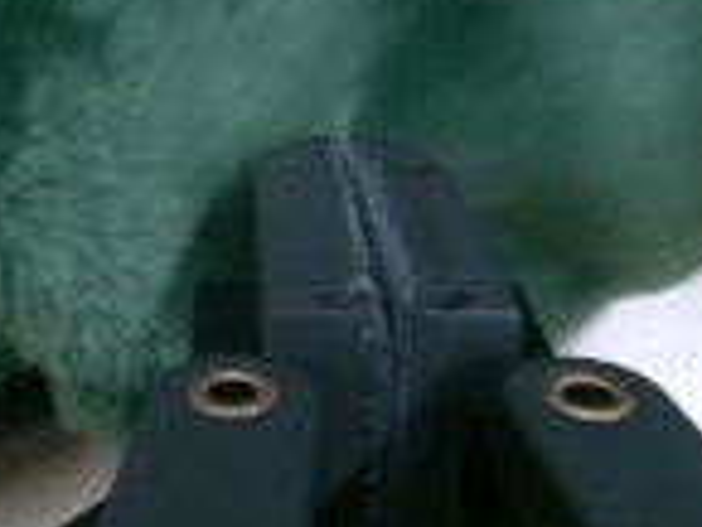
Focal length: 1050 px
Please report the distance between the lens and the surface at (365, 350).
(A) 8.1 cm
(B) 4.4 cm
A
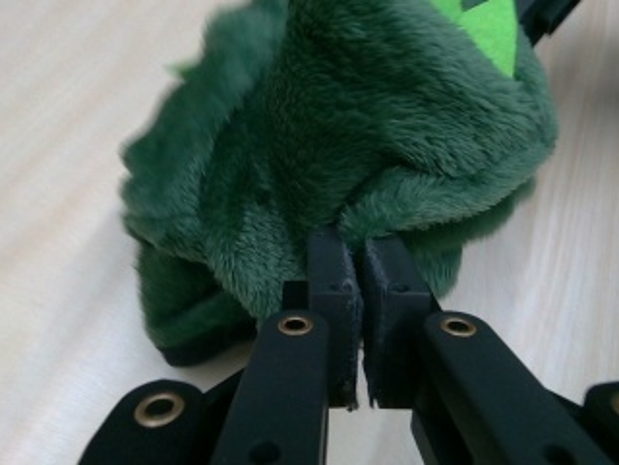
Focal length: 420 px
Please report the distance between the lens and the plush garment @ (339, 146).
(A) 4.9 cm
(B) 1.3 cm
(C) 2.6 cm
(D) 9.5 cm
D
